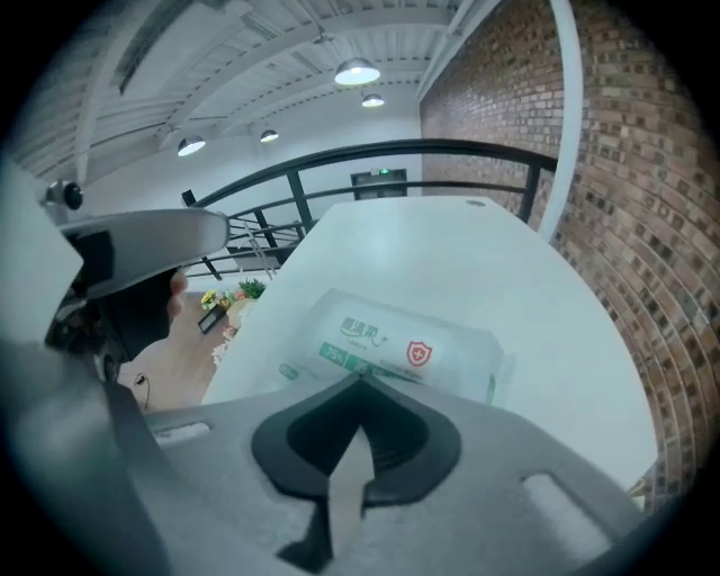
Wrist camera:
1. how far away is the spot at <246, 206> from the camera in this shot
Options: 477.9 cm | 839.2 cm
477.9 cm
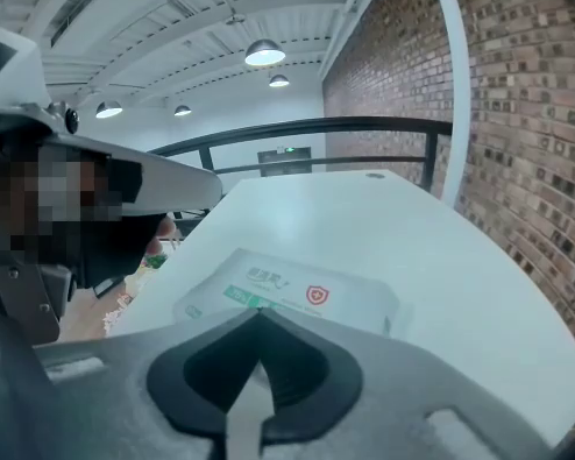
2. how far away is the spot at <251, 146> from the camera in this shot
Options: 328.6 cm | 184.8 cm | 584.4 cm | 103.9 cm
584.4 cm
